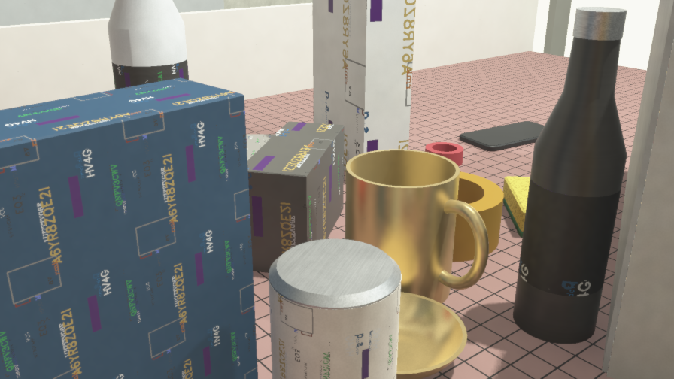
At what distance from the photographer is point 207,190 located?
12.51 inches

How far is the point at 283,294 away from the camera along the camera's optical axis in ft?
0.984

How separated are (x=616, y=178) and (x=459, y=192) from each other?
23.3 cm

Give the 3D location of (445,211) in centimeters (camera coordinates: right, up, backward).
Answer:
(8.1, -1.6, -47.8)

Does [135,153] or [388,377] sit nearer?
[135,153]

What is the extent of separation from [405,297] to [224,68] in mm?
709

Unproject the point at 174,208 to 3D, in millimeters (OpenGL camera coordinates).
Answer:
(-77, -9, -306)

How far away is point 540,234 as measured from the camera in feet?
1.461

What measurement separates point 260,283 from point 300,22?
720 mm

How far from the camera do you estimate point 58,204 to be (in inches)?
10.32

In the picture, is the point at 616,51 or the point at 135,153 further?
the point at 616,51

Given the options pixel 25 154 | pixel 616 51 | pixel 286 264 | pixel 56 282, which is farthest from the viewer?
pixel 616 51

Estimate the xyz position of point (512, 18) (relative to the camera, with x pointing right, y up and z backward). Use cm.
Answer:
(41.8, 40.7, -152.8)

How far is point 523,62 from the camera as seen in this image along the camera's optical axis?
1.470 metres

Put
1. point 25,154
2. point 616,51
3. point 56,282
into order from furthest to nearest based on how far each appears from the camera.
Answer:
1. point 616,51
2. point 56,282
3. point 25,154

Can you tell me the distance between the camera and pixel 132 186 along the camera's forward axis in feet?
0.937

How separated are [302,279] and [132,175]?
0.091 metres

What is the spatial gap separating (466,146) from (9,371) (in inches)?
28.07

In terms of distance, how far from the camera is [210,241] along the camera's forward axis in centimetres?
32.7

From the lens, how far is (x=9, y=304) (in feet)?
0.847

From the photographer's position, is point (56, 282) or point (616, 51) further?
point (616, 51)

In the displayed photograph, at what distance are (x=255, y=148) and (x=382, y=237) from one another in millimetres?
371

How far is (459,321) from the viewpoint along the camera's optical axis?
0.448 m
